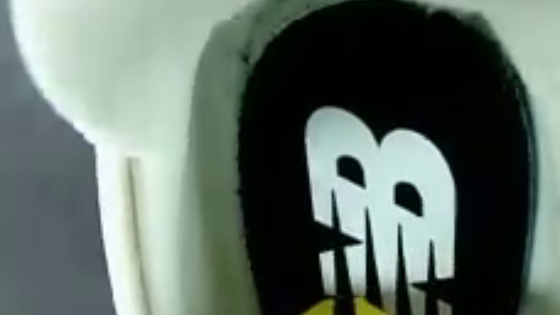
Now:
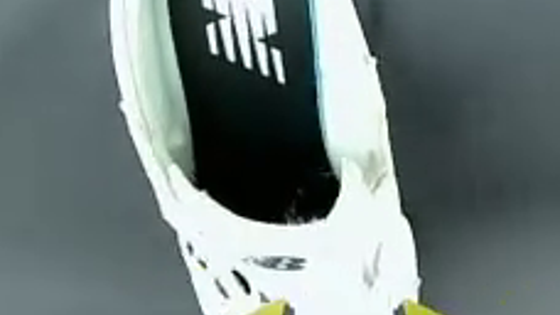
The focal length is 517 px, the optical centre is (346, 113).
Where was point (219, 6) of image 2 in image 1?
[347, 221]
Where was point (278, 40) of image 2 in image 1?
[454, 283]
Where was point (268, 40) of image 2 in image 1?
[435, 287]
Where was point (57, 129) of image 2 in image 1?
[61, 304]
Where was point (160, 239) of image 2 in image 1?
out of view
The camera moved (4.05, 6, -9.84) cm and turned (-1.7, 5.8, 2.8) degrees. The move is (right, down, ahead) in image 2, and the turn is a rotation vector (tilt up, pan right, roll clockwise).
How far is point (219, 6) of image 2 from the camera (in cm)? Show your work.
Match in image 1: (347, 221)
Lens distortion: small
Corrected for the turn = (347, 221) rotated by (1.7, -5.8, -2.8) degrees = (300, 207)
Disparity in y = 207 - 6 = 201 px
Pixels from centre = 207 - 113 = 94 px
Depth = (focal length × move down - pixels from centre × move ahead) / disparity = (517 × 6 - 94 × (-9.84)) / 201 = (3102 - (-924.96)) / 201 = 4026.96 / 201 = 20.0 cm
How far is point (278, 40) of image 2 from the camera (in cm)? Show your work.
Match in image 1: (454, 283)
Lens distortion: too large to triangulate
Estimated depth ≈ 20.2 cm
